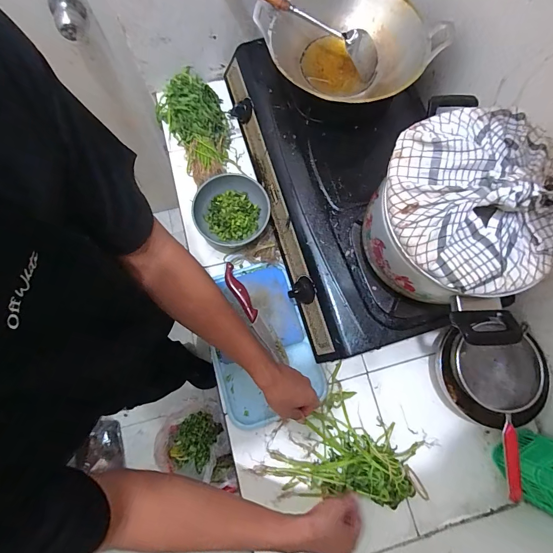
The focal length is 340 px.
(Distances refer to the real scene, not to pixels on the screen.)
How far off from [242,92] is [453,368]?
0.72 metres

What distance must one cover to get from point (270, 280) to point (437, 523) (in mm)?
542

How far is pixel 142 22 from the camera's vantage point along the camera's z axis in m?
0.63

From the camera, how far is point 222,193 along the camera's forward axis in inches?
28.52

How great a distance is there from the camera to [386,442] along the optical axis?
66.4cm

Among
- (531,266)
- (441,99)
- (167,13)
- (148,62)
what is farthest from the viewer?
(148,62)

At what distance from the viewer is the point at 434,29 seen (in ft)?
1.94

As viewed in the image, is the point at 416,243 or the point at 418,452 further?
the point at 418,452

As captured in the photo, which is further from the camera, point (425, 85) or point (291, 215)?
point (425, 85)

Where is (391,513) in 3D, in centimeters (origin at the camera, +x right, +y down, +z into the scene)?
(21.8, 45.1, 66.2)

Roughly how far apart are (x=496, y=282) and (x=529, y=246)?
2.30 inches

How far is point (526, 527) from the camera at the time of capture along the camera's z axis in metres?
0.59

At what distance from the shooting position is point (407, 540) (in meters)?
0.63

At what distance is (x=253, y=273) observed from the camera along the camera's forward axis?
0.71 metres

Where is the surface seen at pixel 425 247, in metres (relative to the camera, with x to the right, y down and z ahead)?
(0.187, -0.037, 0.421)

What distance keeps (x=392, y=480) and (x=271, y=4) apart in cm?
88.3

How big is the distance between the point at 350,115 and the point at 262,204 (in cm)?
25.5

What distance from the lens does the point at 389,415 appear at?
0.68m

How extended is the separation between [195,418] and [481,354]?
82.9 centimetres

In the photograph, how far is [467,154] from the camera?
0.40m

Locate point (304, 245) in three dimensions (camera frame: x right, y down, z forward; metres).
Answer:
(0.053, -0.060, 0.636)

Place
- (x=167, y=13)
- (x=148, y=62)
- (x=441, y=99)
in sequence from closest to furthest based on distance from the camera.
(x=441, y=99) → (x=167, y=13) → (x=148, y=62)

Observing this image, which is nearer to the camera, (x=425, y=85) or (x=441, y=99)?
(x=441, y=99)
